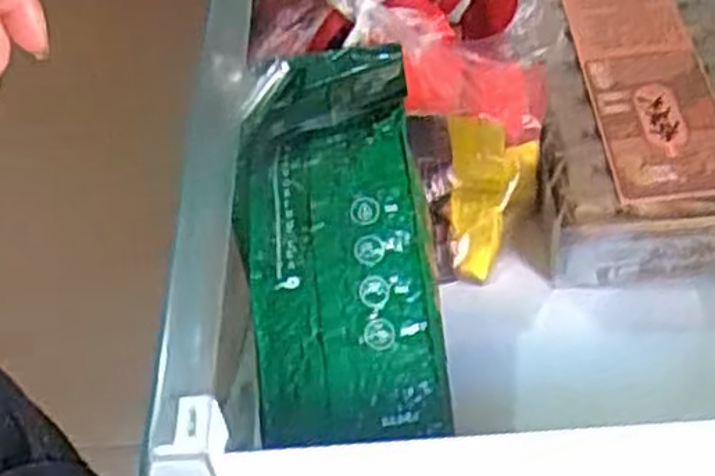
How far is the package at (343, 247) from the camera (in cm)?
43.6
